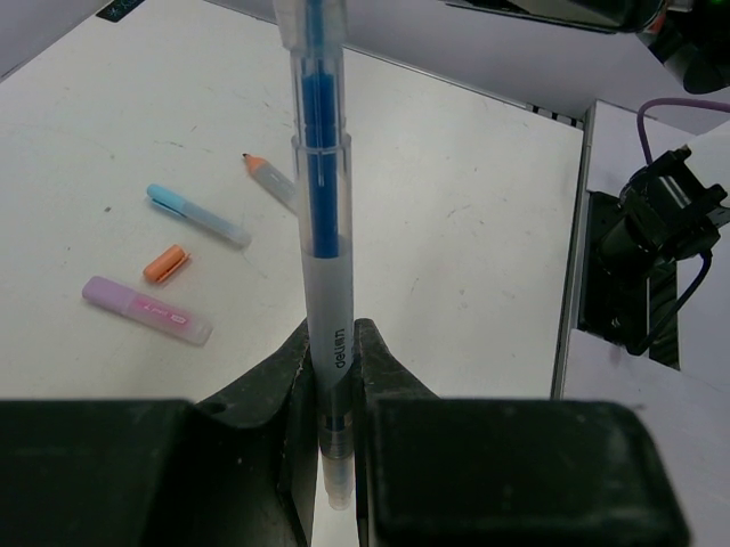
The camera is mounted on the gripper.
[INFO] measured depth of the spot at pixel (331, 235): 8 cm
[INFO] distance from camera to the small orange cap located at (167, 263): 42 cm
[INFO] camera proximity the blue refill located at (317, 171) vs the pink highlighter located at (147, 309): the blue refill
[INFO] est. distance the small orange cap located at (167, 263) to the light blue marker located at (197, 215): 6 cm
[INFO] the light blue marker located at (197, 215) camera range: 45 cm
